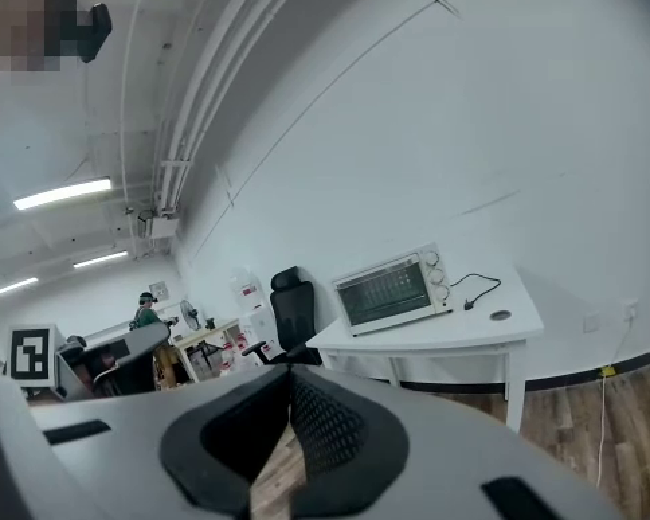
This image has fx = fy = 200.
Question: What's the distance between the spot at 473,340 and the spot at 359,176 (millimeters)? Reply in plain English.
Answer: About 1031 mm.

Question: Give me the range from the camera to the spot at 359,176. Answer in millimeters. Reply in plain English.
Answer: That's 1194 mm.

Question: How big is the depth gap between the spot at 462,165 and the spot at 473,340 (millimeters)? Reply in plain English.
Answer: Around 381 mm deeper.

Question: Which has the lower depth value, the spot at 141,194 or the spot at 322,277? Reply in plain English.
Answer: The spot at 322,277 is closest.

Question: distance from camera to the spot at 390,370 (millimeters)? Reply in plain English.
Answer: 1261 mm from the camera.

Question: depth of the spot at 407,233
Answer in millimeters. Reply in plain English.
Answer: Roughly 1104 mm from the viewpoint.

